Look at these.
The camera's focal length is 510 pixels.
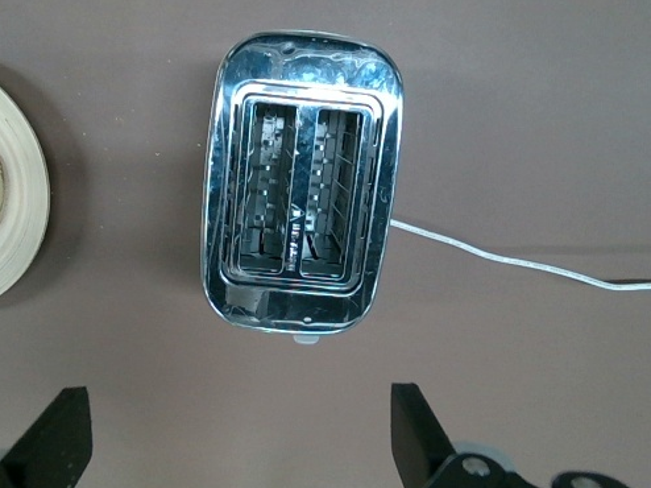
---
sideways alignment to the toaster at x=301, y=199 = Right by 35 mm
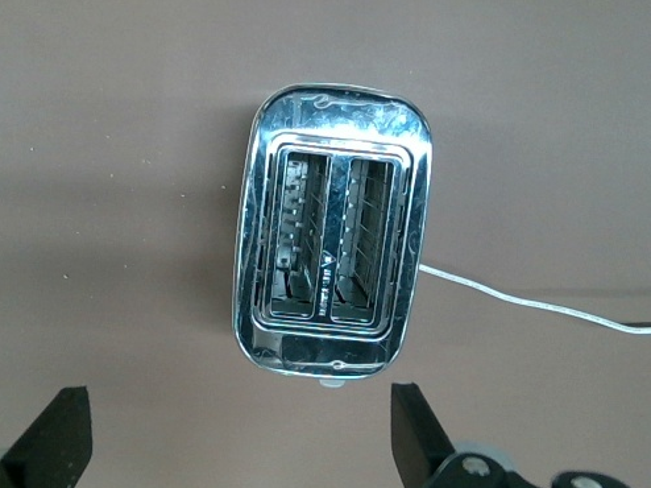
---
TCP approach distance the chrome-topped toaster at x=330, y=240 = 264 mm
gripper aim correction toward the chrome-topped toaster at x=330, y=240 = Right by 59 mm; up by 2 mm
